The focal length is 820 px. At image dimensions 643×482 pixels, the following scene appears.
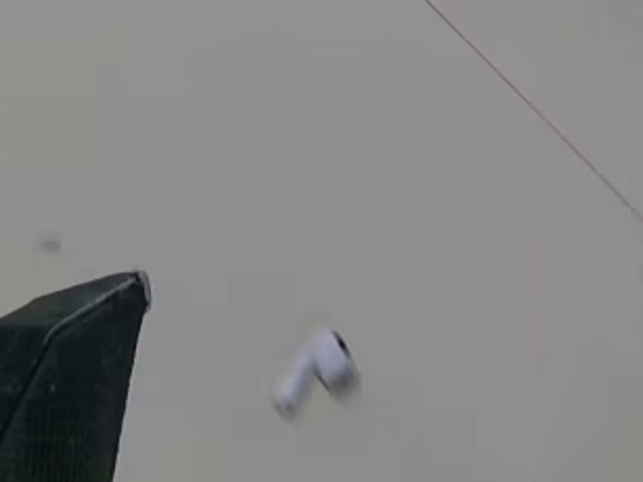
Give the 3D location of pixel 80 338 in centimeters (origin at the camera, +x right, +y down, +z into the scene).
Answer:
(-2.4, 1.0, 8.3)

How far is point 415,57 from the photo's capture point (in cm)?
38.1

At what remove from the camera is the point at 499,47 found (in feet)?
1.314

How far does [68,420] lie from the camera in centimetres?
7.8

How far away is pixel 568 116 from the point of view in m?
0.375

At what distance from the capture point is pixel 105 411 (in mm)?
90

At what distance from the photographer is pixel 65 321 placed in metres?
0.081

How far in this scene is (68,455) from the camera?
78 mm

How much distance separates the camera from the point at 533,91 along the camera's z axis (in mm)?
383

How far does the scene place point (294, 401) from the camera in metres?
0.249

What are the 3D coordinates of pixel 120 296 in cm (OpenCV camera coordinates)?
(-2.3, 0.6, 9.7)
